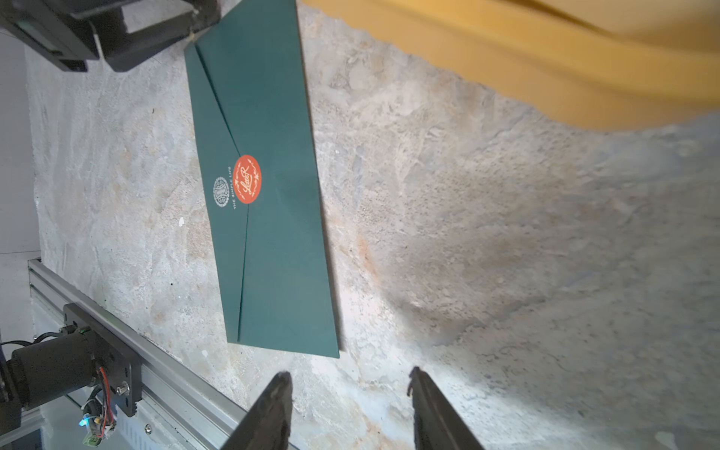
Question: Tell me how far the end effector's fingertips are from the green envelope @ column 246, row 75. Roughly is fine. Write numbers in words.
Answer: One hundred eighty-eight millimetres

